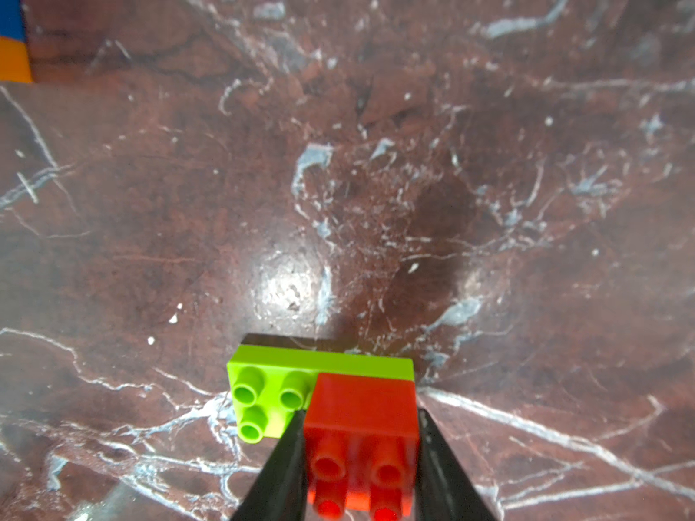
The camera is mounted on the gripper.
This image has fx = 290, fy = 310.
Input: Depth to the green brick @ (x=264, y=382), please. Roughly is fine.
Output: 10 cm
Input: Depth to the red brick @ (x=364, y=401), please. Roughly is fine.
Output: 9 cm
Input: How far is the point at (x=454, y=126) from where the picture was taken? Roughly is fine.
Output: 8 cm
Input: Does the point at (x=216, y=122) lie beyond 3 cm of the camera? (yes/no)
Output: yes
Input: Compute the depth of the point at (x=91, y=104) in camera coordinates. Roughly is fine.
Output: 9 cm
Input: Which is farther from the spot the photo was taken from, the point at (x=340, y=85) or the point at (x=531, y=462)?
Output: the point at (x=531, y=462)
